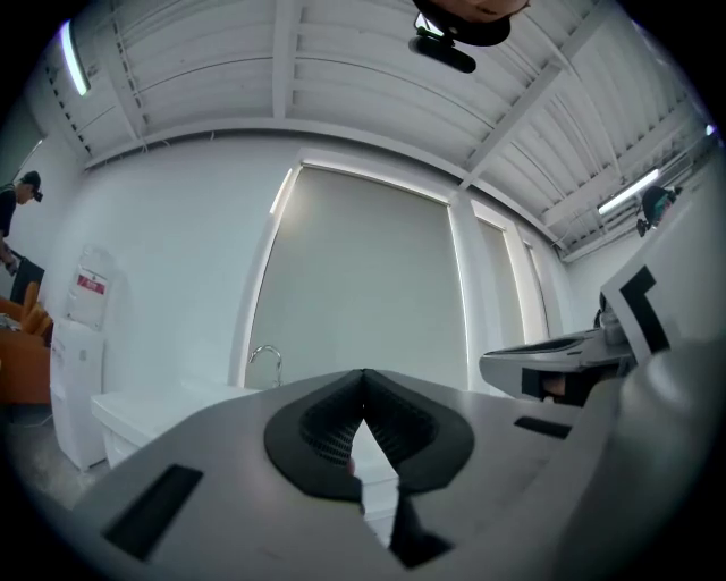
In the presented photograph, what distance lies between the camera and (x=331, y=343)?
954 millimetres

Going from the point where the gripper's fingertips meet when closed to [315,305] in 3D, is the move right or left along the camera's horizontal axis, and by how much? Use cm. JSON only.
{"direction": "left", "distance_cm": 28.4}

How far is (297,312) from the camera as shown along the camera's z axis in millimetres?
957

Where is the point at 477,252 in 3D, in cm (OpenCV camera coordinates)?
(101.6, -32.3, 133.2)

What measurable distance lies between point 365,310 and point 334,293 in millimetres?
225

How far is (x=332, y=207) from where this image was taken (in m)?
1.25

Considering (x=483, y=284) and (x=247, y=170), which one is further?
(x=483, y=284)

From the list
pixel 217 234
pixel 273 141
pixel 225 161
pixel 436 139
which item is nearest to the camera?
pixel 217 234

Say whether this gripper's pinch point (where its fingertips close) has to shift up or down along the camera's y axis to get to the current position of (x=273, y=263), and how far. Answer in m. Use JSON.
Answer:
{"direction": "up", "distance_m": 0.212}

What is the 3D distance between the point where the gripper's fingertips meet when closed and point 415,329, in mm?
1087

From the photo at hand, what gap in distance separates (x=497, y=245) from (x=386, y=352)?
188.1 centimetres

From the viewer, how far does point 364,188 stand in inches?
55.07

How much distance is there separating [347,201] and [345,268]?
0.61 m

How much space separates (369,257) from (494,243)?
5.377ft

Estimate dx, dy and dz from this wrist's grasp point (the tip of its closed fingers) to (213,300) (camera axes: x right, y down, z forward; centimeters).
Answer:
(-73.9, 0.2, 57.6)

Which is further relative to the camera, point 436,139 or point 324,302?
point 436,139

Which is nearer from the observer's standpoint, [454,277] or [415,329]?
[415,329]

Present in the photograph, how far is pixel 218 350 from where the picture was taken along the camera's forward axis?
0.63 metres

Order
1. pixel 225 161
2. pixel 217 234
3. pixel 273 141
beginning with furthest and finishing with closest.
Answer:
1. pixel 273 141
2. pixel 225 161
3. pixel 217 234

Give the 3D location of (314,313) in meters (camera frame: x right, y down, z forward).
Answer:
(-0.280, 0.147, 0.981)

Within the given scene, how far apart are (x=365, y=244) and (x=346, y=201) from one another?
1.407 feet

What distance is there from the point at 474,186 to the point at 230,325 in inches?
104.33

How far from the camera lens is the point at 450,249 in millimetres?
1446

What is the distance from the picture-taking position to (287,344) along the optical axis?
0.89m

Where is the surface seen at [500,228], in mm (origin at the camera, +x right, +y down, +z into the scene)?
(1831, -798, 1827)

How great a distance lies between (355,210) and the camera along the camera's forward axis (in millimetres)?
1291

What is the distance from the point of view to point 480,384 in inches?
40.46
